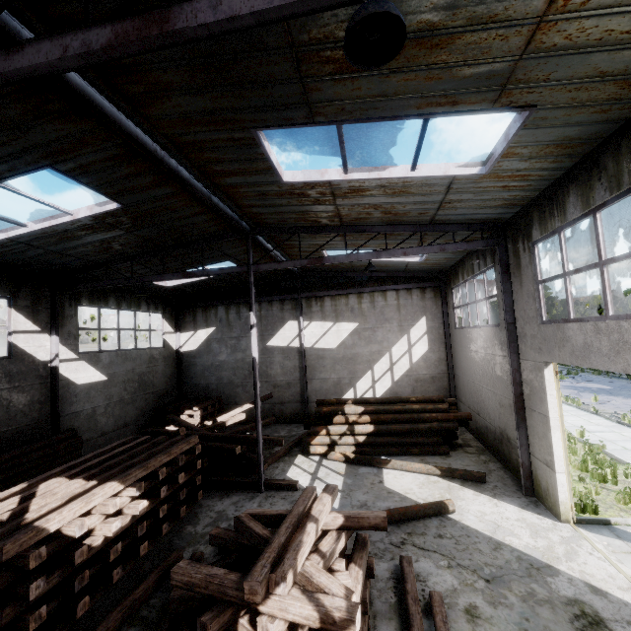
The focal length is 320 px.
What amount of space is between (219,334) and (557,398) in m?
16.4

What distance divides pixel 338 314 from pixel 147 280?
1002 centimetres

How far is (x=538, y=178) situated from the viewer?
22.4ft

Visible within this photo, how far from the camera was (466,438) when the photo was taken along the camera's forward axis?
1390cm

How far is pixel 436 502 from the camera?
327 inches

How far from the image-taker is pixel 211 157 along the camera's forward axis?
6438 millimetres

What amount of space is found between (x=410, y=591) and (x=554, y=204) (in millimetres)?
8268

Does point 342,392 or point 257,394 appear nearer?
point 257,394

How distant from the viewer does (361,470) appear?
11.3 meters

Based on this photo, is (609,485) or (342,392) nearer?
(609,485)

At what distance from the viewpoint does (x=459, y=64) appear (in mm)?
4031

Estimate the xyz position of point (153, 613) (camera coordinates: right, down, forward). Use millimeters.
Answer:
(-2978, 5476, 5793)

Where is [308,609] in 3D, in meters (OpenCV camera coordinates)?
(-0.09, 3.50, 3.75)

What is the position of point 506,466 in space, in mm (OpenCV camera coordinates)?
(6458, 5123, 10680)

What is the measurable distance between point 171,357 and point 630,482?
67.5 feet

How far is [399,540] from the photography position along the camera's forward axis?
7367 mm

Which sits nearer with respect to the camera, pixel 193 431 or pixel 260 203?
pixel 260 203

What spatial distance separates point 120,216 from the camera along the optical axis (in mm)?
8578

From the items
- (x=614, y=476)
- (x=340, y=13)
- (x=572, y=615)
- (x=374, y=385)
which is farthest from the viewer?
(x=374, y=385)

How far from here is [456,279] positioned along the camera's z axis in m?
14.8

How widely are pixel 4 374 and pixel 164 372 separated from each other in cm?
812

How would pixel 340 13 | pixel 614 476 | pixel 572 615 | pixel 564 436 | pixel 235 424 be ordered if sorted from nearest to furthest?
pixel 340 13, pixel 572 615, pixel 564 436, pixel 614 476, pixel 235 424

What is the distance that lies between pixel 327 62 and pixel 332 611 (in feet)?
22.1
